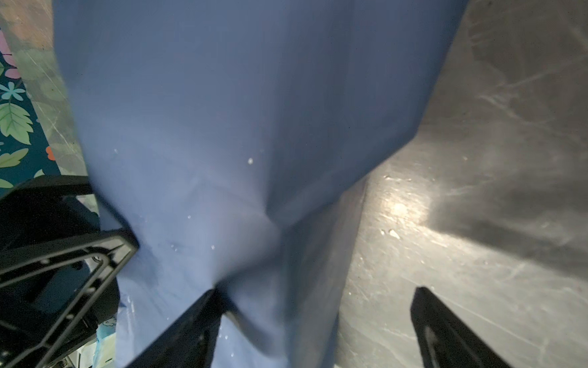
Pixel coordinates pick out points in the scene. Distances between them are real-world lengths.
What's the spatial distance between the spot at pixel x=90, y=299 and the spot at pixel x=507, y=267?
approximately 21.6 cm

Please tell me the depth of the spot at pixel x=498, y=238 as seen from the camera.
approximately 9.5 cm

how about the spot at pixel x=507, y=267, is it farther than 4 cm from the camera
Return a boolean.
true

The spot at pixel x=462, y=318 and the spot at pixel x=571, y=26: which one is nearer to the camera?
the spot at pixel x=571, y=26

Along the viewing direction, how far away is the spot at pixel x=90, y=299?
approximately 13.8 cm

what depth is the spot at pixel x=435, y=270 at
approximately 11.8 cm

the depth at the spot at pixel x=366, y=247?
approximately 13.8 cm

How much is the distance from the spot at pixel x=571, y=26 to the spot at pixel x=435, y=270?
approximately 11.0 cm

